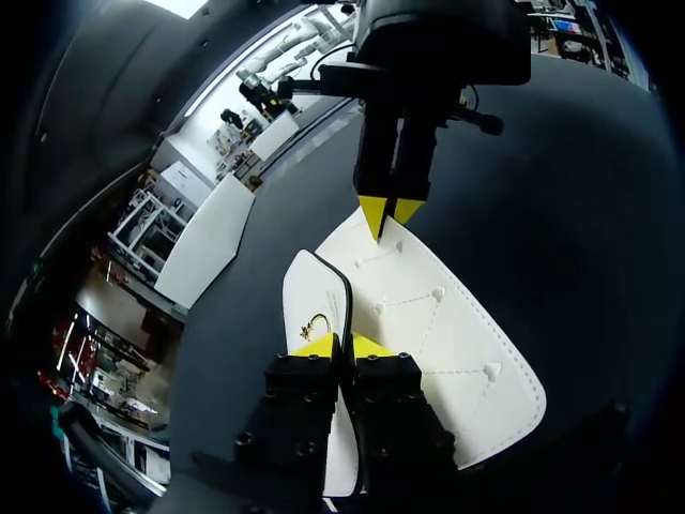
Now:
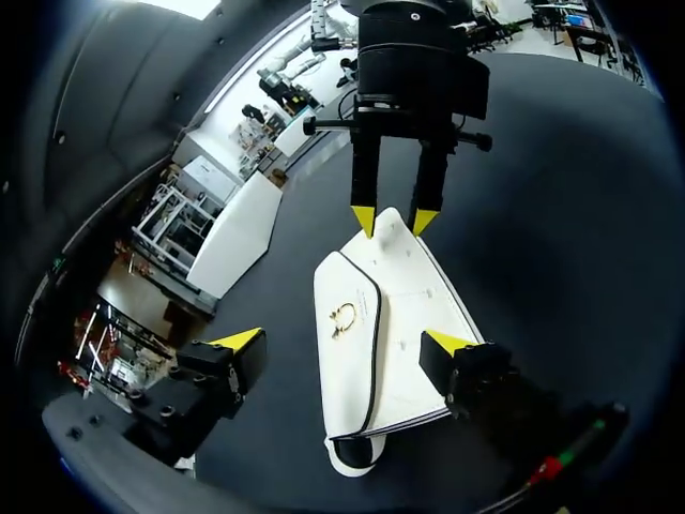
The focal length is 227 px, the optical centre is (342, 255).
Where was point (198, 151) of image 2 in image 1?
[176, 156]
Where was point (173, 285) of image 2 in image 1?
[149, 294]
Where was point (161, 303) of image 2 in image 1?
[138, 313]
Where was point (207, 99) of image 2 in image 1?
[187, 102]
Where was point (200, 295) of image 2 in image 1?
[176, 304]
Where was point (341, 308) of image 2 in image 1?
[313, 322]
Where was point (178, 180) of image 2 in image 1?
[155, 185]
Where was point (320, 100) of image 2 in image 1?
[299, 106]
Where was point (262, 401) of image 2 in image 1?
[232, 423]
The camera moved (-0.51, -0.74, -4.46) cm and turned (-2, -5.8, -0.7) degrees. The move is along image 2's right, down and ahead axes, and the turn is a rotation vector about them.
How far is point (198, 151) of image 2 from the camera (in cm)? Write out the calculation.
In image 1: (176, 156)
Lens distortion: too large to triangulate
Depth by eye ~ 412.8 cm
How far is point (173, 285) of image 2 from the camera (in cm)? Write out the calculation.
In image 1: (149, 294)
Lens distortion: too large to triangulate
Depth by eye ~ 242.1 cm
